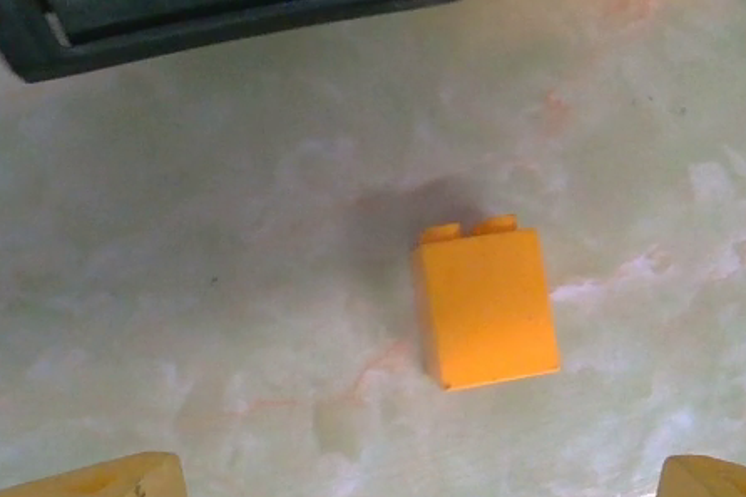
[INFO] the lone orange brick near (487, 307) along-axis offset from the fingertips: 7.3 cm
[INFO] hand lateral shift for the lone orange brick near (487, 307): Right 1.7 cm
